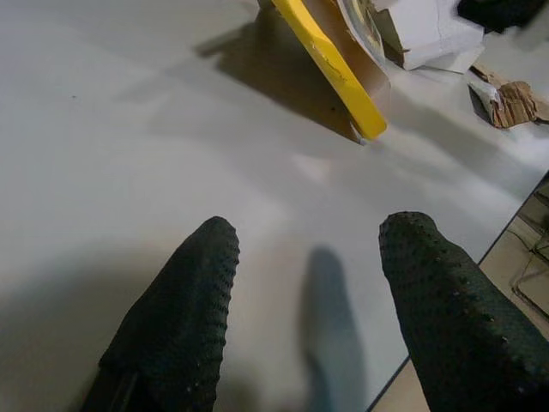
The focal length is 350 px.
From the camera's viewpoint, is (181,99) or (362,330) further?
(181,99)

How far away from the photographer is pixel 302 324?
11.2 cm

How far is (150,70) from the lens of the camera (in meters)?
0.173

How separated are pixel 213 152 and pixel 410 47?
25.2 cm

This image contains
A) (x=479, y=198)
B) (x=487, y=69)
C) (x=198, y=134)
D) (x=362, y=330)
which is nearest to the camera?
(x=362, y=330)

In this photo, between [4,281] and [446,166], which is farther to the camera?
[446,166]

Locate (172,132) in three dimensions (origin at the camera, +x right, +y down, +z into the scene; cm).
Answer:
(-4.6, -3.1, 15.0)

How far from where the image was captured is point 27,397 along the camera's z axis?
0.253 feet

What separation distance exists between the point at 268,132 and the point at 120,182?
3.04 inches

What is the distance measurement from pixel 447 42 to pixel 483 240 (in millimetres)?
214

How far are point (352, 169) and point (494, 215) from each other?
94mm

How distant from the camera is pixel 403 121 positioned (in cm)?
24.2

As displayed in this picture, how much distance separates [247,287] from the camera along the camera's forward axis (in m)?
0.113

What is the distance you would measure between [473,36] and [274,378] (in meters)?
0.352

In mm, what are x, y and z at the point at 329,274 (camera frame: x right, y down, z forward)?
(19, 25, 129)

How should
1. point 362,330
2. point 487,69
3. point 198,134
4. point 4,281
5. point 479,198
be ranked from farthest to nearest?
1. point 487,69
2. point 479,198
3. point 198,134
4. point 362,330
5. point 4,281

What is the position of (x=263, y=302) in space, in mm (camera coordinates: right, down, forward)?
(-5, 31, 111)

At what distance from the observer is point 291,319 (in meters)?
0.111

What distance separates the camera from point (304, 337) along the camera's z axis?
4.29 inches

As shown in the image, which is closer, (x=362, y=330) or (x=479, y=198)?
(x=362, y=330)

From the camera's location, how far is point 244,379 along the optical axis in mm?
95

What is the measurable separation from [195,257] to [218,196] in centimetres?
5.9

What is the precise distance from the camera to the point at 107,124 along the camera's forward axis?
5.51 inches
